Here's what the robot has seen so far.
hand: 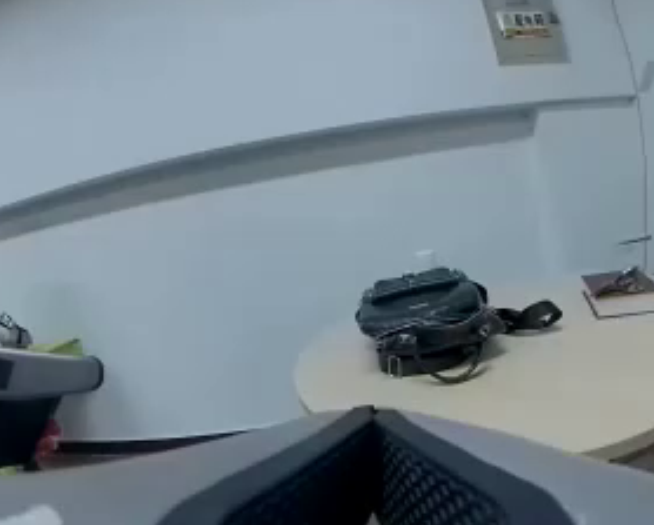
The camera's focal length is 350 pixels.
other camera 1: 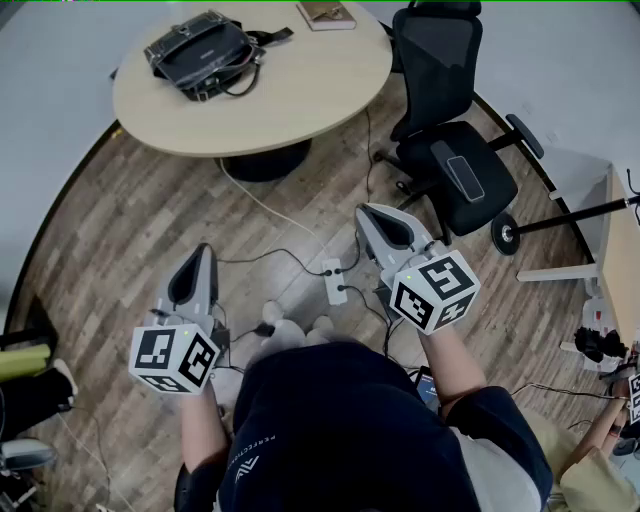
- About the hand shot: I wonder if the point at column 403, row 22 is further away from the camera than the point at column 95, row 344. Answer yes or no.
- No
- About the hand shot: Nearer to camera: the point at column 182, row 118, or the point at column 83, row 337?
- The point at column 182, row 118
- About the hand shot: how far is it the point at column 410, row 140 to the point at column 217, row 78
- About 0.93 m
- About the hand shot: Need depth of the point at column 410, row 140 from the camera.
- About 1.58 m
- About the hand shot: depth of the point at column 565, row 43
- About 1.39 m
